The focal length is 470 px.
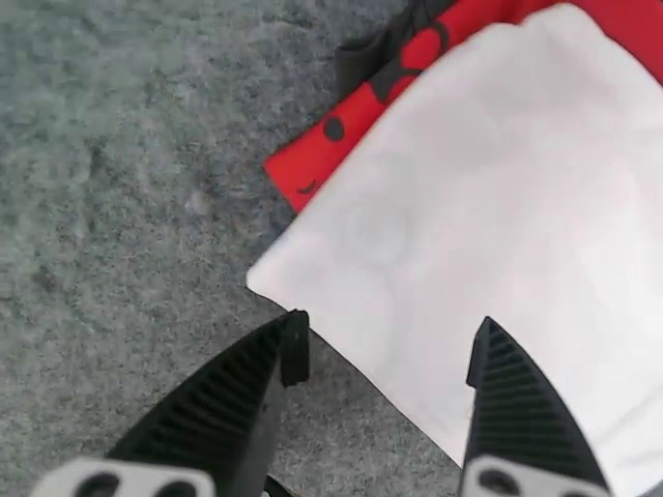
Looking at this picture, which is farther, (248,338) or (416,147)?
(416,147)

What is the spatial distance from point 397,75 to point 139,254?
13.1 cm

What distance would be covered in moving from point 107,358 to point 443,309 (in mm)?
154

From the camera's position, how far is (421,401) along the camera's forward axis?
0.189 m

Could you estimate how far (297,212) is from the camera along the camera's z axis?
0.621 ft

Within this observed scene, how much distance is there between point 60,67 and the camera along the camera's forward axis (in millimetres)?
185

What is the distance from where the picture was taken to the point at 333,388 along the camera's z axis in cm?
22.5

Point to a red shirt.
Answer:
[342, 134]

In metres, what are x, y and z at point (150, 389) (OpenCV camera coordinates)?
(-0.090, 0.066, 0.221)

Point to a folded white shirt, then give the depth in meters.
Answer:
(497, 227), 0.166 meters

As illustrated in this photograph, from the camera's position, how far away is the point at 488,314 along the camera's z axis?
17.4 cm

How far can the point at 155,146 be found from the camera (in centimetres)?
19.4

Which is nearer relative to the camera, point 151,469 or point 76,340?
point 151,469

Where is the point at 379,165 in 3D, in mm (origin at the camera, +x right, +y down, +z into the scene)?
(14, -30, 168)

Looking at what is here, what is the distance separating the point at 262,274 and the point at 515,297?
9.5 centimetres

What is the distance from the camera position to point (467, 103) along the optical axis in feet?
0.511

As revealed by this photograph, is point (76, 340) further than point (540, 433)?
Yes

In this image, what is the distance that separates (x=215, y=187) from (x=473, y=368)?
0.440 ft

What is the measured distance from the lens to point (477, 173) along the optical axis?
0.162 metres
